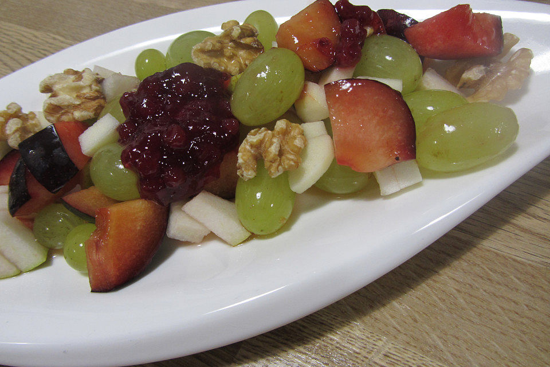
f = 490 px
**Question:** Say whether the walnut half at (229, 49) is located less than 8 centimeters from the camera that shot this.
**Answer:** no

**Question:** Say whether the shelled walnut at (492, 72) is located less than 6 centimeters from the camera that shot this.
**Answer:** no

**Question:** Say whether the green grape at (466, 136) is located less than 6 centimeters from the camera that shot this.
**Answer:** no

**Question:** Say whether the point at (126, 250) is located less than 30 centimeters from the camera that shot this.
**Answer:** yes

